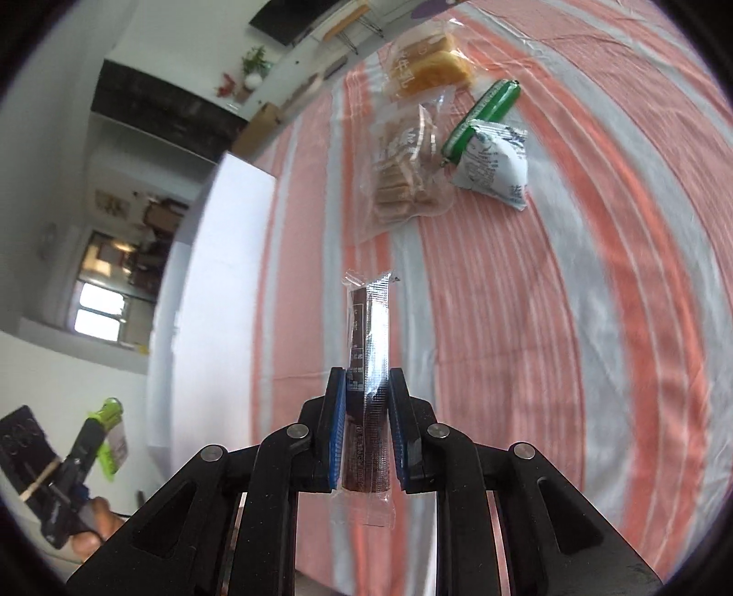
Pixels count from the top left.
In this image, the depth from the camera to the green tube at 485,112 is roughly 151 millimeters.
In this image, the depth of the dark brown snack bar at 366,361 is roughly 113 millimeters.
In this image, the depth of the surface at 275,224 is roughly 347 millimeters.
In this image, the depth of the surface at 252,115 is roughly 2419 millimeters.
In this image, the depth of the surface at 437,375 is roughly 151 millimeters.
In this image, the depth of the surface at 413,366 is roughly 164 millimeters.
